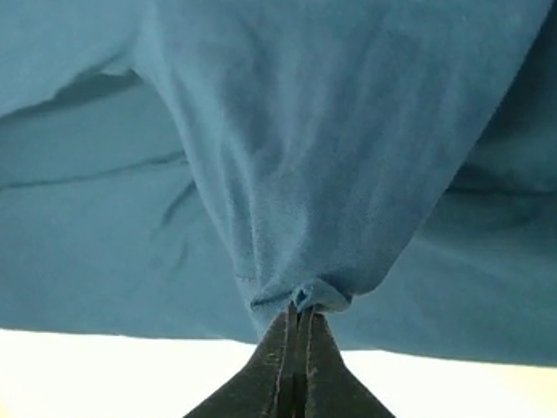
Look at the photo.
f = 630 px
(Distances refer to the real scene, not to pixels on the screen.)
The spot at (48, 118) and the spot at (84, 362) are 20.2 cm apart.
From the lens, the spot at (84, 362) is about 51.5 cm away.
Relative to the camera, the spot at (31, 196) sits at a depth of 48.1 cm.
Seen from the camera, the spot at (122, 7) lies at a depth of 32.8 cm.
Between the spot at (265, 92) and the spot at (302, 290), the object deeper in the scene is the spot at (265, 92).
